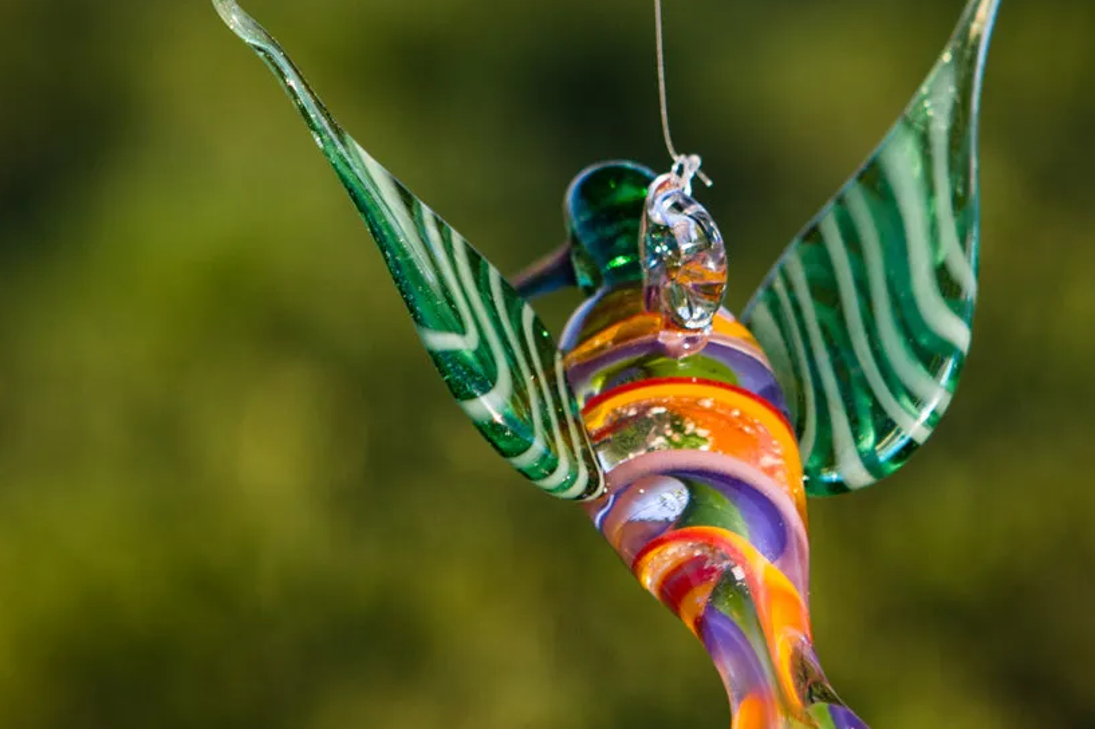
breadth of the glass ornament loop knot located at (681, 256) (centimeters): 0.9
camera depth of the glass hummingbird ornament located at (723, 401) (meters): 0.302
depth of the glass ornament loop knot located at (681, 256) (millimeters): 297
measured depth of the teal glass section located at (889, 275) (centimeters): 32.0
